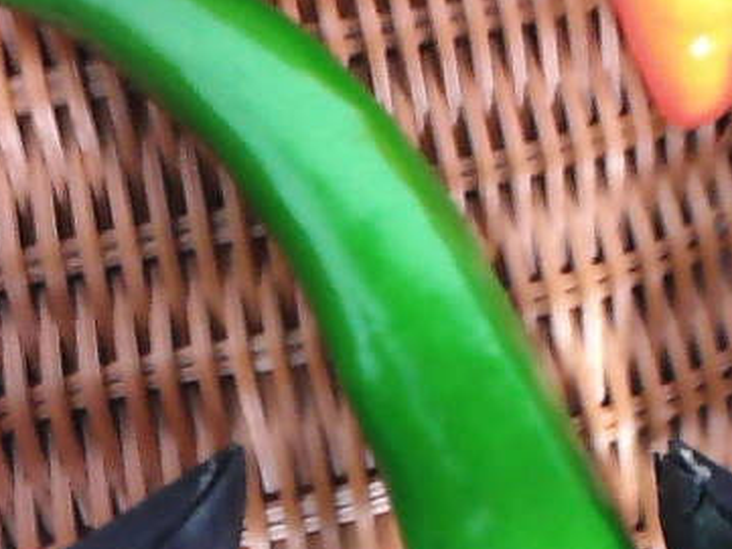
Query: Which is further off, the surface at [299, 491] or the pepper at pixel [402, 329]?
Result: I'd go with the surface at [299, 491].
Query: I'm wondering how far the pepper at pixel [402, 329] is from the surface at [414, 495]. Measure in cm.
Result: My estimate is 2.1 cm.
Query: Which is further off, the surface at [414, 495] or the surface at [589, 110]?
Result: The surface at [589, 110] is further.
